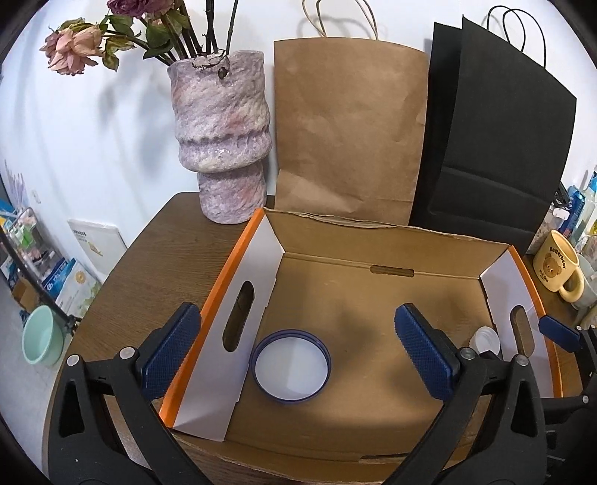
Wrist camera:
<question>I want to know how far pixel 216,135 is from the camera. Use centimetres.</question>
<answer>22.8 centimetres</answer>
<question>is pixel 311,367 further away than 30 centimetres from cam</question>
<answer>nope</answer>
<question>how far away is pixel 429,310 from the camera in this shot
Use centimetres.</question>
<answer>21.9 centimetres</answer>
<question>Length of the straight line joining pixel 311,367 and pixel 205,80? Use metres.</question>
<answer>0.298 metres</answer>
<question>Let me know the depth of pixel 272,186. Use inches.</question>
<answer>14.7 inches</answer>
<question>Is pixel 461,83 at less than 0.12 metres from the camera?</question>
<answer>nope</answer>
